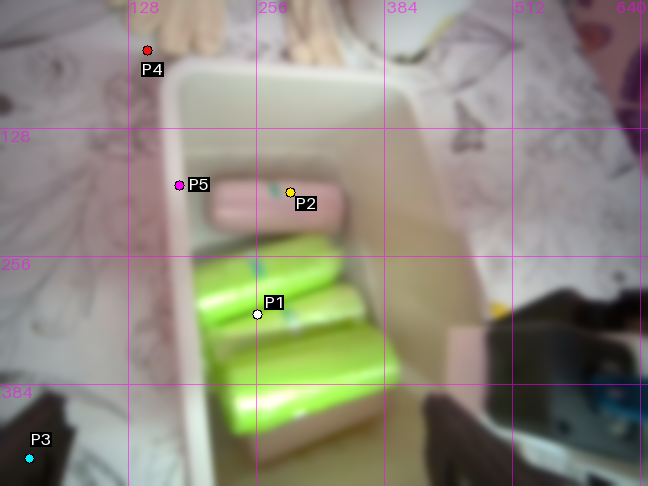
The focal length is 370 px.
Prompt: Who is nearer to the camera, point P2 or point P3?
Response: Point P3

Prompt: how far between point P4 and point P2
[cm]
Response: 23 centimetres

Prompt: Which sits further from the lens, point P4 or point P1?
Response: Point P4

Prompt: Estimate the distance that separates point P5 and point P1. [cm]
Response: 14 centimetres

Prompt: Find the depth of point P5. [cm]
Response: 21 centimetres

